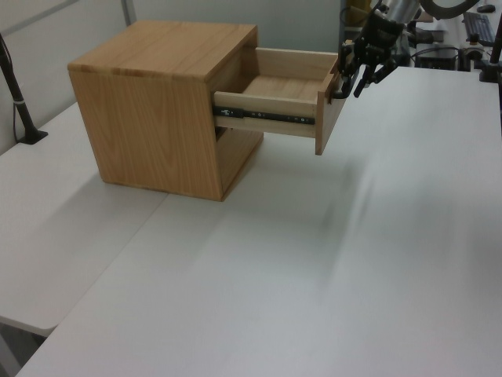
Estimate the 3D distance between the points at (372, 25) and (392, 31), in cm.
4.2
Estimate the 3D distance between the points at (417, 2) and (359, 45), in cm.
13.3
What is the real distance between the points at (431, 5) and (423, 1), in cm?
1.9
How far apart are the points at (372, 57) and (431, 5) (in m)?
0.202
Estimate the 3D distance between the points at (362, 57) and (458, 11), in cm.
22.8
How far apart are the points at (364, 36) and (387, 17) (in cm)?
6.3
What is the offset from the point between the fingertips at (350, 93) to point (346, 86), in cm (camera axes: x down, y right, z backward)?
-1.2, -1.2, 1.8
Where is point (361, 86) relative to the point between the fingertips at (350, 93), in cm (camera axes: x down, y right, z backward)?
-1.2, 2.1, 1.7
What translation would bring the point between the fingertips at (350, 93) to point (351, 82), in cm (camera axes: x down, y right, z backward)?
-2.0, -0.4, 3.0
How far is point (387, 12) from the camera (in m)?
0.921
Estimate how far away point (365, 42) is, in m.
0.985
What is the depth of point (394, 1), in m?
0.908
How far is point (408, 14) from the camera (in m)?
0.924
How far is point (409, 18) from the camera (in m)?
0.934
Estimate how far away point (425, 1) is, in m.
0.819
